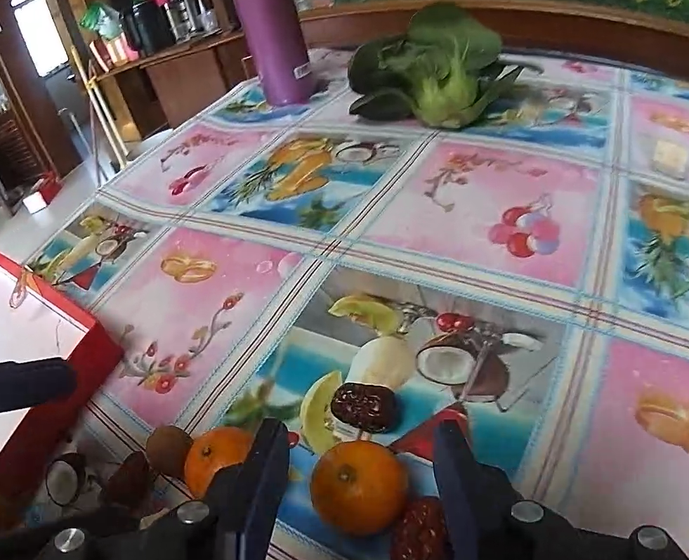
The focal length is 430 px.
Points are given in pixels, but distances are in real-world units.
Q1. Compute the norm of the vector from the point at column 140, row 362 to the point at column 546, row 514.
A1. 21.5 cm

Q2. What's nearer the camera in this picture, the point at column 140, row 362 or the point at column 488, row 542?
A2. the point at column 488, row 542

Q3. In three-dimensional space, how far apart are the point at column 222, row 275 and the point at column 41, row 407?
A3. 13.3 cm

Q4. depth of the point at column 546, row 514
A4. 7.1 cm

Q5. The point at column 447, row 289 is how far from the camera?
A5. 20.7 cm

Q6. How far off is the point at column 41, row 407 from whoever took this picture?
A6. 17.5 cm

